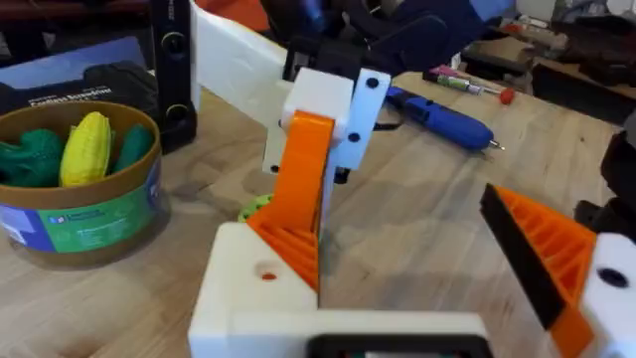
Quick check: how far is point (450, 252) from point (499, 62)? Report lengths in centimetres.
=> about 110.3 cm
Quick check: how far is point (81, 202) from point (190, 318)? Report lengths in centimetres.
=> about 12.3 cm
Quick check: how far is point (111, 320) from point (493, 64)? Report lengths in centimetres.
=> about 133.8 cm
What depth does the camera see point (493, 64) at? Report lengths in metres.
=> about 1.247 m
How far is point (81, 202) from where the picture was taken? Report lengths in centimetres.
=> about 26.8 cm
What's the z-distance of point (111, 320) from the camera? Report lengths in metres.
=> about 0.286 m
